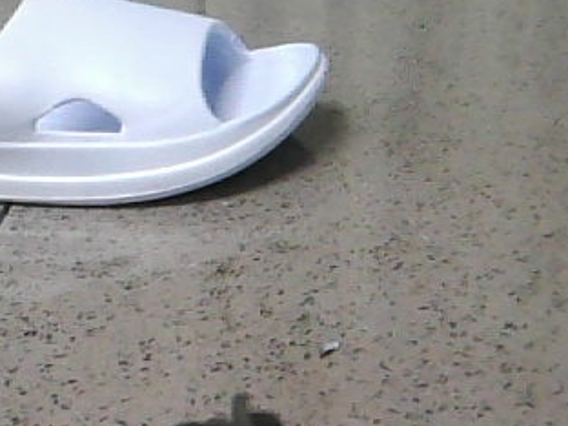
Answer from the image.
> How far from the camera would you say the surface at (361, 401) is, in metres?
The camera's distance to the surface at (361, 401) comes out to 0.227m.
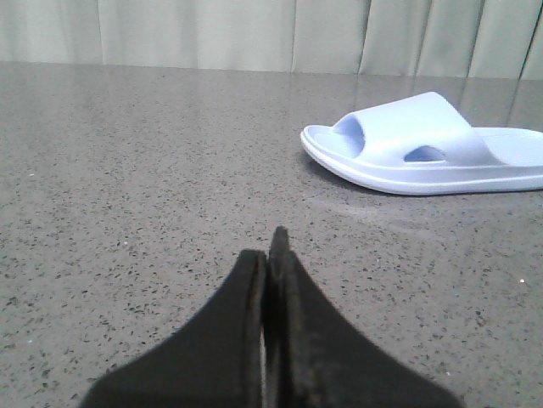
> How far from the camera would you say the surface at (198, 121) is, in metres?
The camera's distance to the surface at (198, 121) comes out to 0.466m.
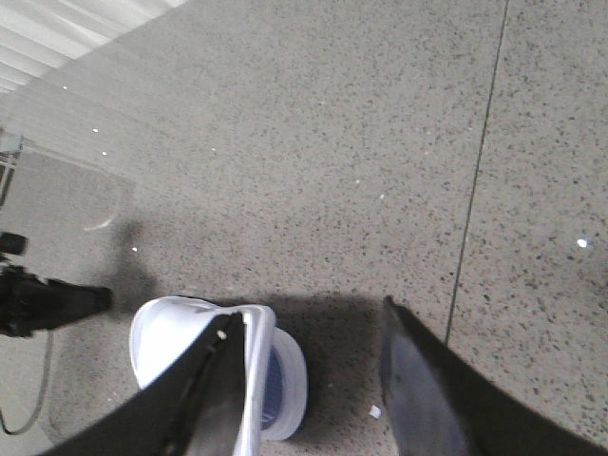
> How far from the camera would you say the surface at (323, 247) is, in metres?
The camera's distance to the surface at (323, 247) comes out to 0.375m.
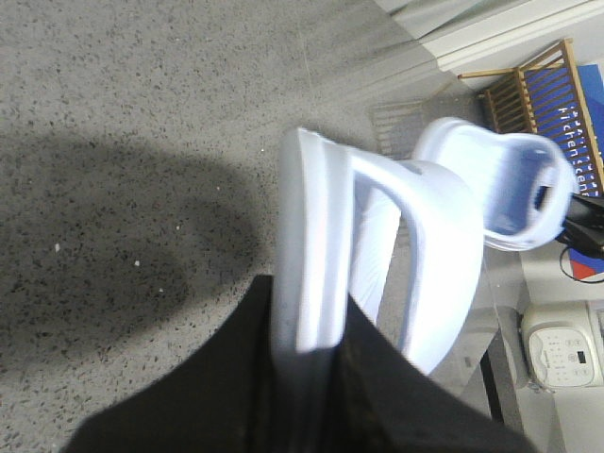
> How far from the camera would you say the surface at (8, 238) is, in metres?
The camera's distance to the surface at (8, 238) comes out to 0.209m.
